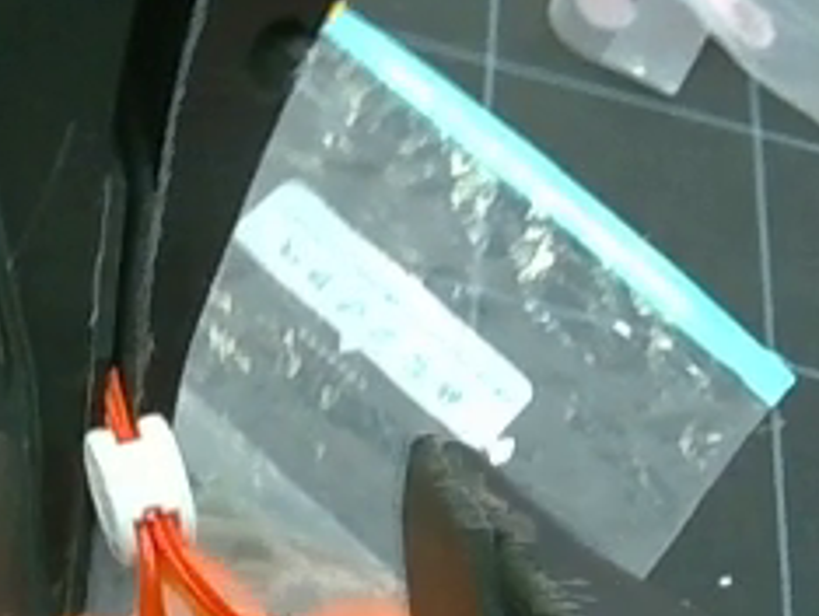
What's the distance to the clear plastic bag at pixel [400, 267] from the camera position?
458 mm.
